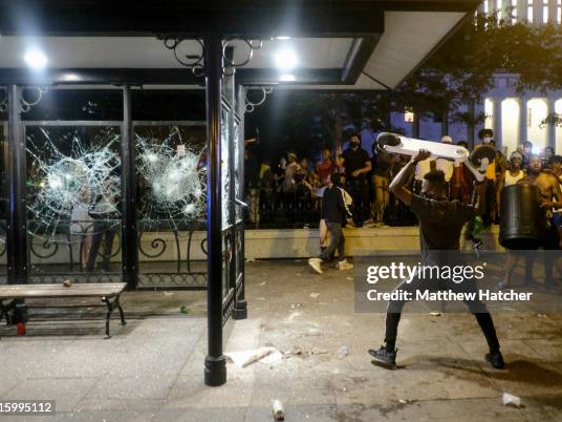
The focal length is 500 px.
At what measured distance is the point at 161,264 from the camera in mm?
10709

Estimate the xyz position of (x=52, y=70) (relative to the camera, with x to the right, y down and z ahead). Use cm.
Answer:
(-312, -192, 700)

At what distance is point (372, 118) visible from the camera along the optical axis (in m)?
19.5

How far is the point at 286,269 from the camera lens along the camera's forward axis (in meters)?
10.2

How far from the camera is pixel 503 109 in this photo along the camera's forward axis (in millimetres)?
35949

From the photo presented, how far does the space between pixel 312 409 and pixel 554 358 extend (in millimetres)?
2711

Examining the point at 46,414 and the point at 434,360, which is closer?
the point at 46,414

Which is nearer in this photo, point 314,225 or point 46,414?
point 46,414

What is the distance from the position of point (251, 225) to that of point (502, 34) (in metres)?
11.9

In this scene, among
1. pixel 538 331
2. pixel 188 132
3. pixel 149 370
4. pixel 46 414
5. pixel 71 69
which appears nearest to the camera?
pixel 46 414

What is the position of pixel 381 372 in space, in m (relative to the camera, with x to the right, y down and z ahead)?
(0.96, 1.55, 4.82)

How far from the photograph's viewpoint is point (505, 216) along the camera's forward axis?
298 inches

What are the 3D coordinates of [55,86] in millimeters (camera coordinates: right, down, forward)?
(-3242, -1784, 7336)

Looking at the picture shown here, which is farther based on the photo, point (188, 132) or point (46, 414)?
point (188, 132)

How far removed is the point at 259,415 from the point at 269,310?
3.14 meters

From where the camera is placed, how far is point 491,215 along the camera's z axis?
444 inches

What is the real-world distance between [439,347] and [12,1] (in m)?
5.46

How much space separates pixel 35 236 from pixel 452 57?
14.0 meters

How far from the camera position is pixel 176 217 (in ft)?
27.6

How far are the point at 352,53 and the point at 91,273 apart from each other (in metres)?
4.98

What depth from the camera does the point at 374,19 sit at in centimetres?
484

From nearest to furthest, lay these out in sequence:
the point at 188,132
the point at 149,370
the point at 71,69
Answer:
1. the point at 149,370
2. the point at 71,69
3. the point at 188,132

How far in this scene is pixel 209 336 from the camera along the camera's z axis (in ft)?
15.3
